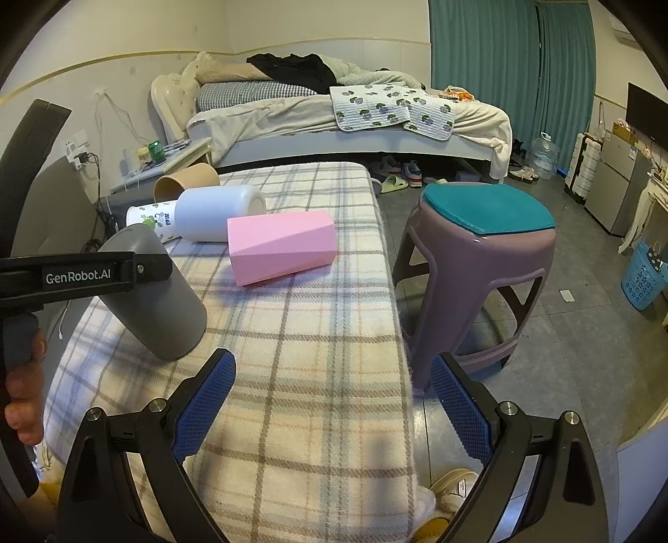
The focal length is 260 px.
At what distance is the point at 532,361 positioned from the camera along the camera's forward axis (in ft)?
2.105

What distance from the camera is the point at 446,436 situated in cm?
54.3

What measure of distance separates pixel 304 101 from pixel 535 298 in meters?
1.367

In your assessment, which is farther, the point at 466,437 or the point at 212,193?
the point at 212,193

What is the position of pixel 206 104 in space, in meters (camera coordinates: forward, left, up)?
(1.216, 0.817, 1.134)

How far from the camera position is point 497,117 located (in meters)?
1.046

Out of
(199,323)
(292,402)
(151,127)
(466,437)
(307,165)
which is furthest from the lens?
(151,127)

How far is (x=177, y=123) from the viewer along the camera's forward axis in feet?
3.733

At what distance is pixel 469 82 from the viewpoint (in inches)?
77.55

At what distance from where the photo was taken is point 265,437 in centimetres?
14.3

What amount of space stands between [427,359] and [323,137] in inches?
47.22

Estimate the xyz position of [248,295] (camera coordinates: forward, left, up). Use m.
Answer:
(0.237, 0.081, -0.014)

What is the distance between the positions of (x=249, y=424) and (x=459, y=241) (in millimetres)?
390

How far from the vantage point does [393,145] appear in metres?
1.258

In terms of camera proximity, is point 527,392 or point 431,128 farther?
point 431,128

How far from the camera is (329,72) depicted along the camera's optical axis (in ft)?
4.142

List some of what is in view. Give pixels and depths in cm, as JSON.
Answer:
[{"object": "grey cup", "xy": [156, 301], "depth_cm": 15.3}, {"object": "teal seat", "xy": [489, 207], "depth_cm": 41.9}, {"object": "plaid-covered table", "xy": [313, 376], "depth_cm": 17.5}]
